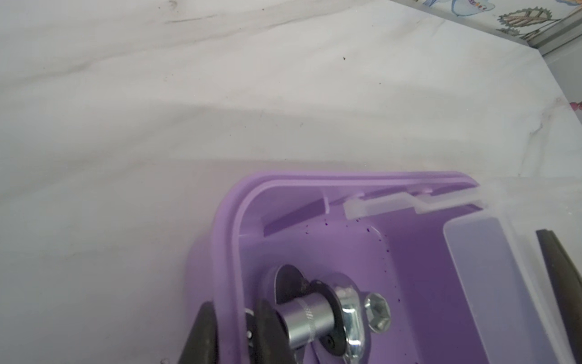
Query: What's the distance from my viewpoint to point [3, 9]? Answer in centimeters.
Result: In camera coordinates, point [3, 9] has a depth of 13.2 cm.
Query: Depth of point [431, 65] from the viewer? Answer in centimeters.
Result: The z-distance from the camera to point [431, 65] is 35.4 cm.
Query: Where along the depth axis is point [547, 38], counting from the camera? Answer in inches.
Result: Seen from the camera, point [547, 38] lies at a depth of 23.2 in.
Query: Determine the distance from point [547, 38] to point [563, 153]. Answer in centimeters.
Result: A string stretched from point [547, 38] to point [563, 153] would measure 26.1 cm.
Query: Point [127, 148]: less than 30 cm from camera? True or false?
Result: true
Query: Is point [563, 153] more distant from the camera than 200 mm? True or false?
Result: true
